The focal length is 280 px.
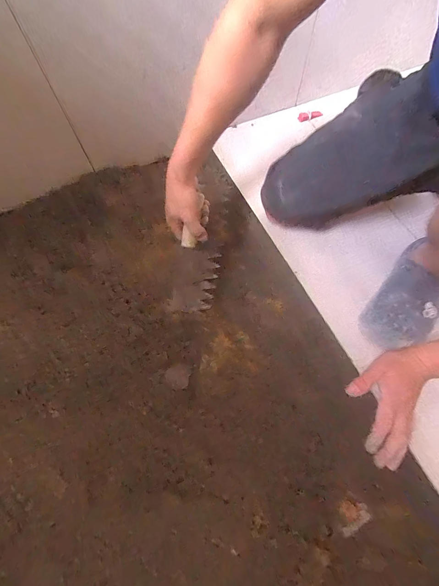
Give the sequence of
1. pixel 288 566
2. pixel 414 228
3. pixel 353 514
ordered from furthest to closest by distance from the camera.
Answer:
1. pixel 414 228
2. pixel 353 514
3. pixel 288 566

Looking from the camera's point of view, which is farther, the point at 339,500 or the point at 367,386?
the point at 339,500

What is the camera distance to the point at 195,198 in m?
0.485

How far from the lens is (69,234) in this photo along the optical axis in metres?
0.655

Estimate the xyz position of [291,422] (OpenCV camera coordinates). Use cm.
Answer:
(13.6, 24.4, 52.1)

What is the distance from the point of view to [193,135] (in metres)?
0.418

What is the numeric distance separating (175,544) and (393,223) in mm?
690

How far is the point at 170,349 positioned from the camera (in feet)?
1.947

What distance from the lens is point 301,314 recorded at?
1.983 feet

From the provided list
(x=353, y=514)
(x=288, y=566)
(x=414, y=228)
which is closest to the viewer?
(x=288, y=566)

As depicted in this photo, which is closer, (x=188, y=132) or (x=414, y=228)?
(x=188, y=132)

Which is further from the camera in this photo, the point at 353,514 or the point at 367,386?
the point at 353,514

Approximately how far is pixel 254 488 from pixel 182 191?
0.503 m

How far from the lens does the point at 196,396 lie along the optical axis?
56.0cm

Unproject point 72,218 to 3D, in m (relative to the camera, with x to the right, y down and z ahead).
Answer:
(-0.351, -0.179, 0.656)

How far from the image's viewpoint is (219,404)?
0.558 meters

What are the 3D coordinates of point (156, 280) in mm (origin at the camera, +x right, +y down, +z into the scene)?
(-158, -31, 685)

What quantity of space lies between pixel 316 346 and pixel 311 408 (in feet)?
0.400

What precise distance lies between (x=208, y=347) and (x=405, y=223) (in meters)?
0.501

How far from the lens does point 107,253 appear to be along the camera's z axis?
0.689 m

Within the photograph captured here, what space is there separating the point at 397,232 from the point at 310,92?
1.664 ft

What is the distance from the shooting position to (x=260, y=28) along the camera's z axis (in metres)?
0.331

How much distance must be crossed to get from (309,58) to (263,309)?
2.206ft
